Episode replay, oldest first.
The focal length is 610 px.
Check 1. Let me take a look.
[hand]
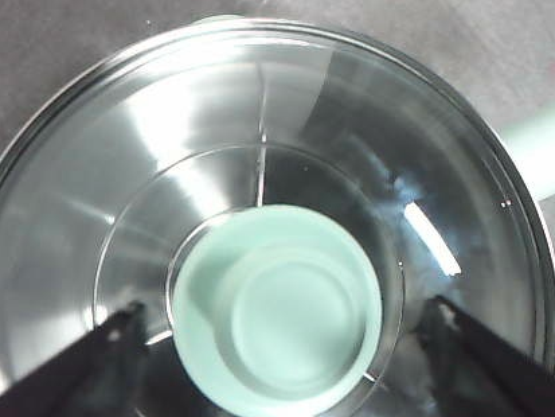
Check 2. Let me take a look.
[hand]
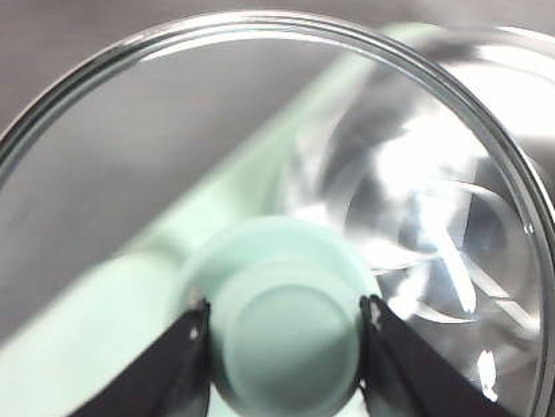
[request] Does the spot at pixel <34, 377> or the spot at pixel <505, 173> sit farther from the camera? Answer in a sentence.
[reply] The spot at pixel <34, 377> is deeper.
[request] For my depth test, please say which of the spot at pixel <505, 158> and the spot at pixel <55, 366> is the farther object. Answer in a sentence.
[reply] The spot at pixel <55, 366> is deeper.
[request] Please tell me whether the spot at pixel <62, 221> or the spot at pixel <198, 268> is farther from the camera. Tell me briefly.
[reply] The spot at pixel <62, 221>, by depth.
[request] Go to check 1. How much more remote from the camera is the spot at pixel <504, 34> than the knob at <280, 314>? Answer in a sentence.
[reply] The gap is 0.209m.
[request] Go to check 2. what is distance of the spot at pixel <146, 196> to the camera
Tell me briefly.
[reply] Somewhere near 0.340m.
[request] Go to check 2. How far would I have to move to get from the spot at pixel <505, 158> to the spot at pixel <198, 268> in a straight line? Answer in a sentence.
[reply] That's roughly 0.087m.
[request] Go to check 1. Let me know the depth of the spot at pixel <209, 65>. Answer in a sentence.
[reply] I'd estimate 0.167m.
